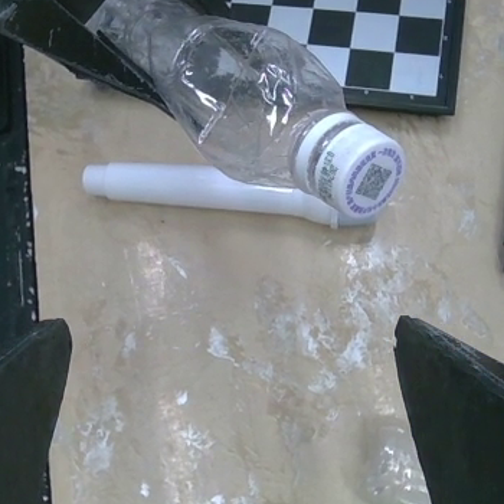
Input: With the camera turned upside down around its lens axis, which side of the bottle at [258, 104] would the white cap at [360, 164] be on, right or left?
Output: Left.
Input: Tapping the white cap at [360, 164] on its right side as the camera sees it: will that move the white cap at [360, 164] away from the bottle at [258, 104]?
Output: No.
